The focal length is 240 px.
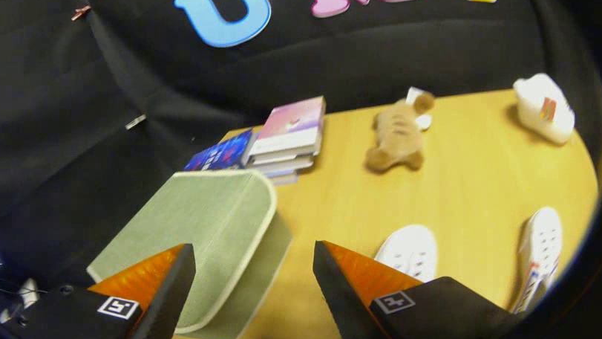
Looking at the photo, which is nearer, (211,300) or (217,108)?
(211,300)

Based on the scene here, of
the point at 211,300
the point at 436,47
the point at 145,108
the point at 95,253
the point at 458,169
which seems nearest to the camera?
the point at 211,300

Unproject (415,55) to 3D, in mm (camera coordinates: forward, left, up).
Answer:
(617, -373, 382)

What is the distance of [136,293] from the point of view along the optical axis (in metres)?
0.07

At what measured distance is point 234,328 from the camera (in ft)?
0.85

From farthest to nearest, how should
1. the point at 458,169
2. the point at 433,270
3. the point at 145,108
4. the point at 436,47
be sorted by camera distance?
the point at 145,108, the point at 436,47, the point at 458,169, the point at 433,270

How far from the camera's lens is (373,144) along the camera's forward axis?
0.59m

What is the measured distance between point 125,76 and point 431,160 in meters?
1.23

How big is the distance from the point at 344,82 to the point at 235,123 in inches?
19.67

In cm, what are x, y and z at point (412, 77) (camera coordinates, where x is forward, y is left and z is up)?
(67.1, -37.0, 31.7)

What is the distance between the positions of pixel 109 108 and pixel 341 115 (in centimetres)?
99.5

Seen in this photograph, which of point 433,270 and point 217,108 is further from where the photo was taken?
point 217,108

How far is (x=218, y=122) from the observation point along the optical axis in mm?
988

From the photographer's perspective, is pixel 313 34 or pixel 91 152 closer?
pixel 313 34

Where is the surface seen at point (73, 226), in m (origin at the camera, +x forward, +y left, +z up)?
(0.617, 0.864, -0.294)

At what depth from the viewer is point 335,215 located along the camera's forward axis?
0.45 meters

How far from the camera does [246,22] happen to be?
2.092 feet

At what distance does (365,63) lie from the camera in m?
0.68

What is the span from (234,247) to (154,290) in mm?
185

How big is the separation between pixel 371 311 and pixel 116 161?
44.44 inches

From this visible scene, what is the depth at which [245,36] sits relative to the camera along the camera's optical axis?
0.68 metres

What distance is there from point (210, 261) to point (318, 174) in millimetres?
372

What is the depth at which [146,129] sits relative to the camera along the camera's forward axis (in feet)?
3.24
